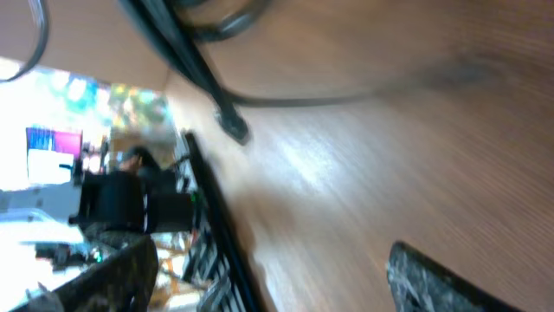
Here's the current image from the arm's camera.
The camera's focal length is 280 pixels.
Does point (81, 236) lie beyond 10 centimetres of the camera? Yes.
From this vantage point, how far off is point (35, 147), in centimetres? About 169 centimetres.
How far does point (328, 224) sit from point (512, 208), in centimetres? About 13 centimetres.
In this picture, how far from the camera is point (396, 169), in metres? About 0.19 metres.
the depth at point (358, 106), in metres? About 0.23 metres.
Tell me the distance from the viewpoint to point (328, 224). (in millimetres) About 240 millimetres.
